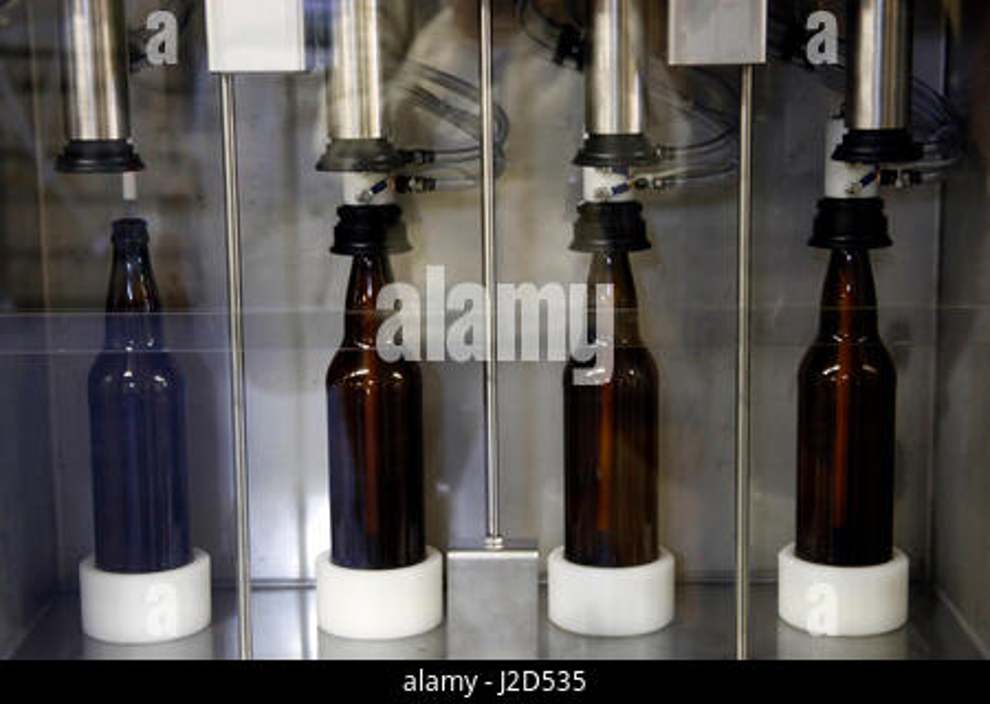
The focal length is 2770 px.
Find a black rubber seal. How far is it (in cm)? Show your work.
Pixel: (878, 146)
Edge pixels: (837, 148), (920, 146)
Size in the image = √((920 − 837)² + (148 − 146)²) = 83 px
Physical size ≈ 5.9 cm
Depth = focal length × physical size ÷ size in the image = 2770 × 5.9 ÷ 83 = 196.9 cm
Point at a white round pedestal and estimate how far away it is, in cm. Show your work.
Pixel: (144, 603)
Edge pixels: (82, 608), (210, 599)
Size in the image = √((210 − 82)² + (608 − 599)²) = 128 px
Physical size ≈ 9.3 cm
Depth = focal length × physical size ÷ size in the image = 2770 × 9.3 ÷ 128 = 201.3 cm
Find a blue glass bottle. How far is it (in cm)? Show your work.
Pixel: (137, 425)
Edge pixels: (128, 218), (141, 570)
Size in the image = √((141 − 128)² + (570 − 218)²) = 352 px
Physical size ≈ 25.7 cm
Depth = focal length × physical size ÷ size in the image = 2770 × 25.7 ÷ 352 = 202.2 cm
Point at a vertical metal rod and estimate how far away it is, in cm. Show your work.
Pixel: (744, 383)
Edge pixels: (740, 656), (744, 67)
Size in the image = √((744 − 740)² + (656 − 67)²) = 589 px
Physical size ≈ 42.3 cm
Depth = focal length × physical size ÷ size in the image = 2770 × 42.3 ÷ 589 = 198.9 cm
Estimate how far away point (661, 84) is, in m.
1.961
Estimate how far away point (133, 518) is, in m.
2.025
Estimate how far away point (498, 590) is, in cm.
199.4
